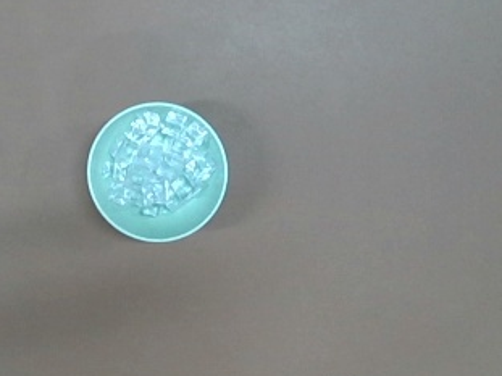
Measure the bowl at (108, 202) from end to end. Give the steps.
Real size ≈ 13.7 cm
Opposite edges: (107, 222), (207, 123)
Size in pixels = √((207 - 107)² + (222 - 123)²) = 141 px
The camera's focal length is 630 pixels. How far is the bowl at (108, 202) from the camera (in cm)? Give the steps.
Depth = focal length · real size / size in pixels = 630 · 13.7 / 141 = 61.2 cm
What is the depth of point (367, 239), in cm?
64.8
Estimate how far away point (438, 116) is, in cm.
63.2
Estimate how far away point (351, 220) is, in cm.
64.6
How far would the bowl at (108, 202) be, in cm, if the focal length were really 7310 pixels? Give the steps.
Depth = focal length · real size / size in pixels = 7310 · 13.7 / 141 = 710.3 cm
